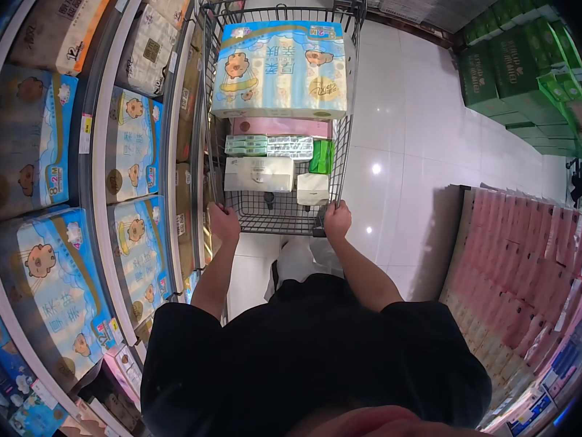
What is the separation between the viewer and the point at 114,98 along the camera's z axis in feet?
1.33

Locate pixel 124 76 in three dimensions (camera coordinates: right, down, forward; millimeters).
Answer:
(-488, -422, 423)

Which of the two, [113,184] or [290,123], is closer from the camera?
[113,184]

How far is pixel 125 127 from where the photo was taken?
49.2 centimetres

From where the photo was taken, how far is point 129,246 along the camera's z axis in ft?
1.84

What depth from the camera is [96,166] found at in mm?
364

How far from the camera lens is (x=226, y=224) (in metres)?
0.61

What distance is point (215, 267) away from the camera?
1.600ft

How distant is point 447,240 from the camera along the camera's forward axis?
1.34m

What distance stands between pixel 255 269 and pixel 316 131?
3.531ft

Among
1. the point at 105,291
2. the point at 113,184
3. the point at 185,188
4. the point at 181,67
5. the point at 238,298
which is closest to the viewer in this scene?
the point at 105,291

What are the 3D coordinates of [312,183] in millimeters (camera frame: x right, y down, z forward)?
(69, -112, 708)

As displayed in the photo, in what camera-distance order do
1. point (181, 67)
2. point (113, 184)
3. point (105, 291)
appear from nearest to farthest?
1. point (105, 291)
2. point (113, 184)
3. point (181, 67)

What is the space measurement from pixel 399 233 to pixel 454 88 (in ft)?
3.93

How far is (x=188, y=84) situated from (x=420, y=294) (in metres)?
1.99

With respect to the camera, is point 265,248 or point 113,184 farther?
point 265,248

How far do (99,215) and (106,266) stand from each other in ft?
0.44

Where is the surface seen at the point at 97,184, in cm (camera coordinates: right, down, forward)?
(-45.2, -7.9, 37.5)

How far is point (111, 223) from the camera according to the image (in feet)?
1.54

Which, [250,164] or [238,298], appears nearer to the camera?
[250,164]

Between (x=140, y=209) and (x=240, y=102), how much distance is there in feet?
1.51

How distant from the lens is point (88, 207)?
14.95 inches

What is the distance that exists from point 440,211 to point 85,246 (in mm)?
1849
